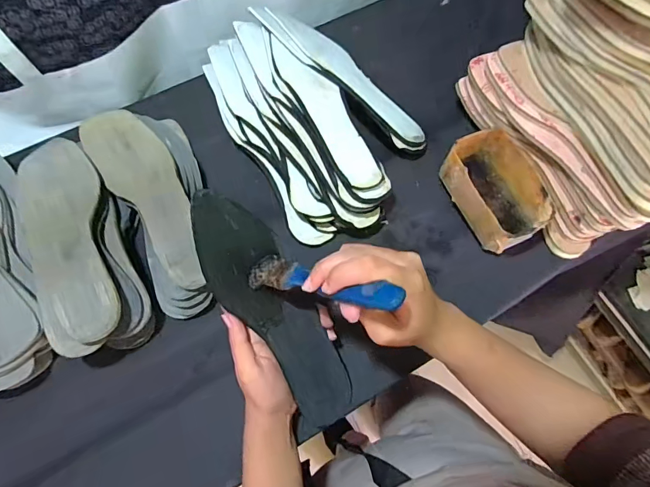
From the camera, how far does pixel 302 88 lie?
494mm

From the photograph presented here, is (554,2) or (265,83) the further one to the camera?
(265,83)

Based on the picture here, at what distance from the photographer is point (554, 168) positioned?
467mm

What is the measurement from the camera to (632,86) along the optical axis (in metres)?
0.373

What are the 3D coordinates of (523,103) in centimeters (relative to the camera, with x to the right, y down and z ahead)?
(22.0, -15.5, 46.0)

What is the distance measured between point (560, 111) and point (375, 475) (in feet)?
1.420

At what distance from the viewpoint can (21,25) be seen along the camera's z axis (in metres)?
0.542

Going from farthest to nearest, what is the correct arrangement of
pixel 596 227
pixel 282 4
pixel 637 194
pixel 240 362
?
1. pixel 282 4
2. pixel 596 227
3. pixel 637 194
4. pixel 240 362

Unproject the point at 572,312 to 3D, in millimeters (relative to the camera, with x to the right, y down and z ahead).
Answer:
(556, 154, 932)

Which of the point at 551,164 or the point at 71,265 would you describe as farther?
the point at 551,164

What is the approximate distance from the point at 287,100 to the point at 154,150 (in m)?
0.166

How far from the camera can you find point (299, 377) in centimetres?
39.9

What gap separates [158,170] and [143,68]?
0.346 metres

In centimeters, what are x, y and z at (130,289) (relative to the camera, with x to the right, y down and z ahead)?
(-19.6, 4.6, 41.8)

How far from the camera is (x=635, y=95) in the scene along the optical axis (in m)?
0.374

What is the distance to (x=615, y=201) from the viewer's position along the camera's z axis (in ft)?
1.400

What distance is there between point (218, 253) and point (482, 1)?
0.548 m

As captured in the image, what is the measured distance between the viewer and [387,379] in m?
0.442

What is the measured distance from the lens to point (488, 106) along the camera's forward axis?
1.619 ft

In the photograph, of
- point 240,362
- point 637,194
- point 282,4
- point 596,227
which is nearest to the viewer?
point 240,362

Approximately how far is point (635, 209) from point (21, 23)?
76.0 centimetres

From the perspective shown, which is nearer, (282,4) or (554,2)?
(554,2)

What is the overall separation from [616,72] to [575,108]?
0.050 metres
